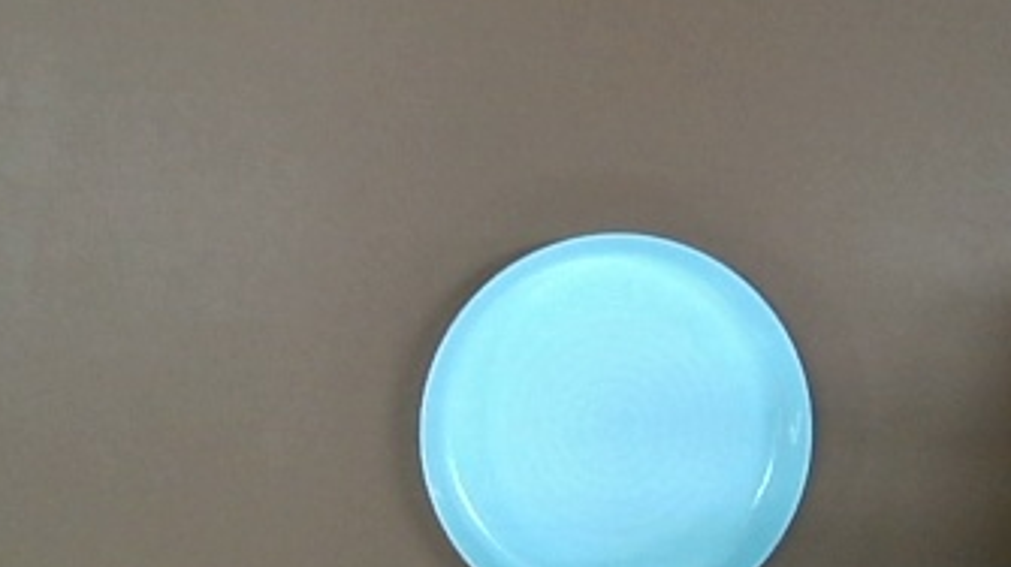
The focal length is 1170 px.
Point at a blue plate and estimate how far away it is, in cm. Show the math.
Position in the image: (620, 435)
Endpoints: (420, 432), (813, 432)
Apparent span = 813 − 420 = 393 px
Real span ≈ 18.7 cm
Depth = focal length × real span / apparent span = 1170 × 18.7 / 393 = 55.7 cm
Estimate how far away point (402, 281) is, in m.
0.56
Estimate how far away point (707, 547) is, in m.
0.56
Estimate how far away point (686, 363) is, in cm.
56.8
